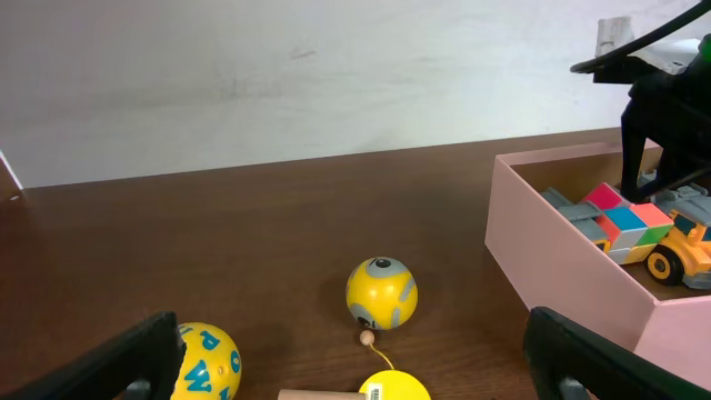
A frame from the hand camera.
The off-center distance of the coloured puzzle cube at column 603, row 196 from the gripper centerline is 0.22 m to the right.
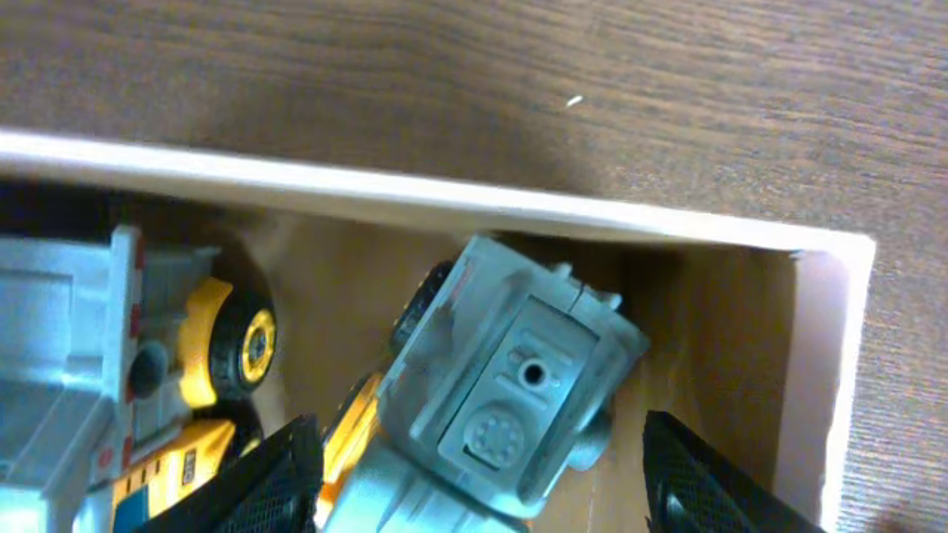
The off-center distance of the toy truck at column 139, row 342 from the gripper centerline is 0.08 m to the left.
